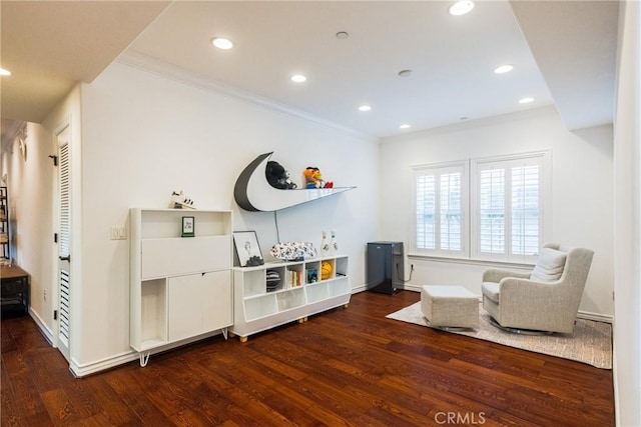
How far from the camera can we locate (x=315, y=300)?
14.6 feet

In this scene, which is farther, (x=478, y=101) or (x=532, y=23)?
(x=478, y=101)

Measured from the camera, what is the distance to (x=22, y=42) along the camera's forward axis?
2.12 meters

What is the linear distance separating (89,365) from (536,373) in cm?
372

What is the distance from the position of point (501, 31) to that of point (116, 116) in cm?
331

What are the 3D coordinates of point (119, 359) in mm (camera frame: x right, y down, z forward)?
(-1779, 1296, 2963)

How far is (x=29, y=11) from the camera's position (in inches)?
70.7

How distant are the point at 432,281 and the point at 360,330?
2331mm

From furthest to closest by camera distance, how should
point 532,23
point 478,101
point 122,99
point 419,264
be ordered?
point 419,264 > point 478,101 > point 122,99 > point 532,23

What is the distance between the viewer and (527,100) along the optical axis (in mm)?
4336

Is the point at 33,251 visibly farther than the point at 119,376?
Yes

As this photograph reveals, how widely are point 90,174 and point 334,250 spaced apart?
321 cm

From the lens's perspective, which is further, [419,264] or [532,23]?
[419,264]

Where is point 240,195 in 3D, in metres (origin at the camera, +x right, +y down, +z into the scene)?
(-0.90, -0.20, 3.77)

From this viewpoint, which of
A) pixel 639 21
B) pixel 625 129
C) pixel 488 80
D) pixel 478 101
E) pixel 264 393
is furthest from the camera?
pixel 478 101

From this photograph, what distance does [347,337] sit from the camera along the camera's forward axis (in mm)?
3635

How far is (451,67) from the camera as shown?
130 inches

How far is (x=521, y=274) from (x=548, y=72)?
102 inches

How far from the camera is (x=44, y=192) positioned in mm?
3875

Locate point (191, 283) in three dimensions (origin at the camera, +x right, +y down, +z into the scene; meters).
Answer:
(-1.25, 0.68, 3.24)

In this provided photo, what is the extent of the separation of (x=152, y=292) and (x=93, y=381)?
0.81 m

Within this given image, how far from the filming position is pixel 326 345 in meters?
3.40

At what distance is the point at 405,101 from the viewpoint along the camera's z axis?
4.27m
